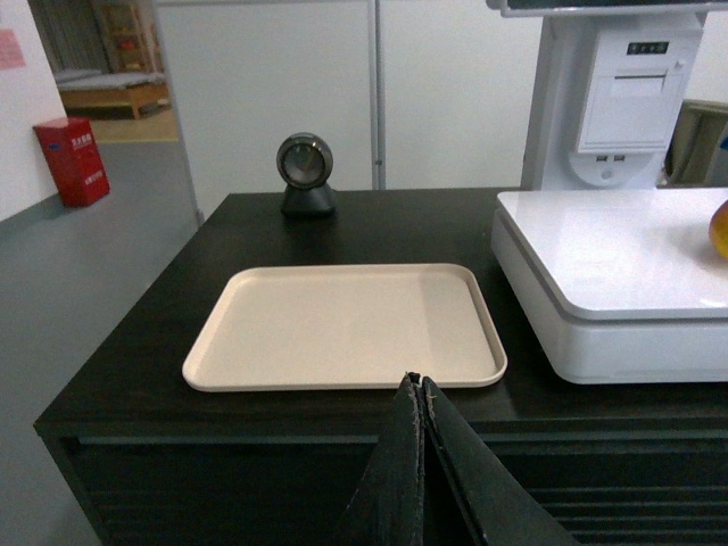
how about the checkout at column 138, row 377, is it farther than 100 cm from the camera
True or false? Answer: False
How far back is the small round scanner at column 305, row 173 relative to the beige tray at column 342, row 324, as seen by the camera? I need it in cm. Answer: 25.3
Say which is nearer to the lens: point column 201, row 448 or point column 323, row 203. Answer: point column 201, row 448
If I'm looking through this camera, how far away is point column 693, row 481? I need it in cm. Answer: 40.0
